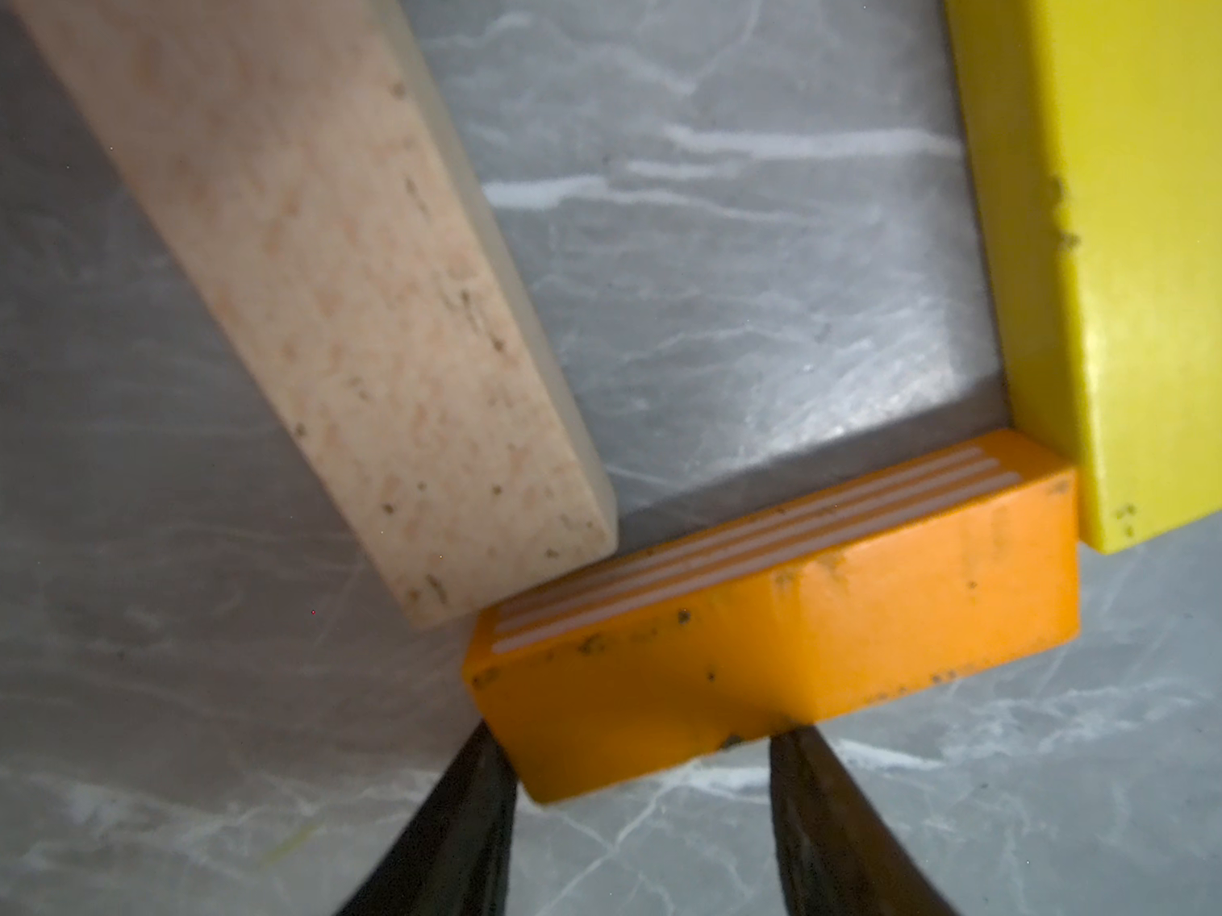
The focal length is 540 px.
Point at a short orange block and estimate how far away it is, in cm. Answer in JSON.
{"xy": [771, 618], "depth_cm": 7.5}
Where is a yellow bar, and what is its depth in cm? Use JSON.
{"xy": [1148, 243], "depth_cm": 6.3}
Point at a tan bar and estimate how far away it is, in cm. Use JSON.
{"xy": [327, 283], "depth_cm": 5.7}
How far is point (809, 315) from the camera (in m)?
0.07
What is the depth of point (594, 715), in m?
0.08
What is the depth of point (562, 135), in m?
0.07
